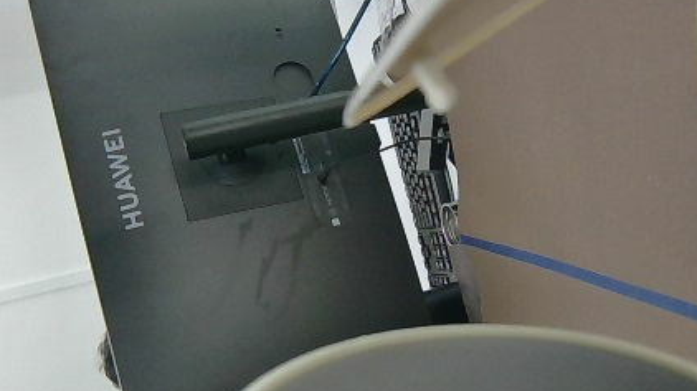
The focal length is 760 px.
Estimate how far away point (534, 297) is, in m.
0.639
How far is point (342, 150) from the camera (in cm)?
83.8
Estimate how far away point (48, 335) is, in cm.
241.8
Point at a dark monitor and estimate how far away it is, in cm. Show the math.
Pixel: (240, 259)
Edges: (77, 209), (375, 136)
Span in the image = sqrt((375 - 77)**2 + (209 - 136)**2) = 307 px
Physical span ~ 31.7 cm
Distance = focal length * physical span / span in the image = 760 * 31.7 / 307 = 78.5 cm
